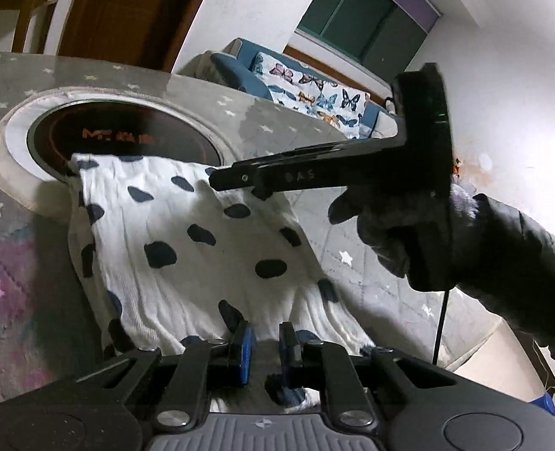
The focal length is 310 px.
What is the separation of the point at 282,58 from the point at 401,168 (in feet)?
7.63

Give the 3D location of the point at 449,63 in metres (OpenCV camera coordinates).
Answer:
(2.053, -1.970, 2.937)

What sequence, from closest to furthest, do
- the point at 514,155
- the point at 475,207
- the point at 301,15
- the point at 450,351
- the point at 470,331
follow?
the point at 475,207
the point at 450,351
the point at 470,331
the point at 301,15
the point at 514,155

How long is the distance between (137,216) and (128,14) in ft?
7.93

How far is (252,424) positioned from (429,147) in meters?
0.19

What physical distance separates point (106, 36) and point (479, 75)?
3.62 meters

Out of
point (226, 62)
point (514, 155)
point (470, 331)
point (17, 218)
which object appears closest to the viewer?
point (17, 218)

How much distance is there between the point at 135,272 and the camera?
0.14 meters

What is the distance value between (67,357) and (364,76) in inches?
140.32

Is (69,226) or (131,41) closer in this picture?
(69,226)

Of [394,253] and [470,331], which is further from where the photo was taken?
[470,331]

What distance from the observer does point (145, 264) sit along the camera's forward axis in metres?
0.15

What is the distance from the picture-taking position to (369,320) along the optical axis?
26.9cm

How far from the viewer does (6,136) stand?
21.7 cm

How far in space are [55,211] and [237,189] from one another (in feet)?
0.51

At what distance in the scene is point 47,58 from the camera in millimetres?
405

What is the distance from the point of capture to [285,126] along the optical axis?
2.031 feet

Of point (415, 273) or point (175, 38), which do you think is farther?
point (175, 38)

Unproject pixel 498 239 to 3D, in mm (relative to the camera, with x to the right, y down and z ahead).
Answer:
(189, 7, 218)

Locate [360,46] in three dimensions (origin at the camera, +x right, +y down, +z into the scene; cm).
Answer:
(96.8, -208.6, 309.0)

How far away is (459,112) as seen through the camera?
288.6 cm

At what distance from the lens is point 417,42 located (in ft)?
10.55

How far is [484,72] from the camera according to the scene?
2594 millimetres
